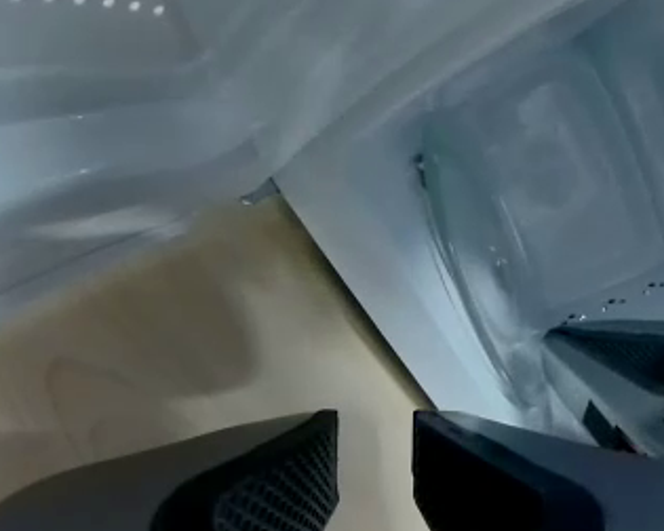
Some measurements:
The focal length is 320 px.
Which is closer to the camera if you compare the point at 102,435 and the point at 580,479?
the point at 580,479

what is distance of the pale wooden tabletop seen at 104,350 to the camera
0.086 metres

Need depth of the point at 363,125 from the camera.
0.105 metres

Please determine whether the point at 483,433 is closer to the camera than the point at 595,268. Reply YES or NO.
YES

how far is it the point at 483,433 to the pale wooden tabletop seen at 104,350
0.111 metres

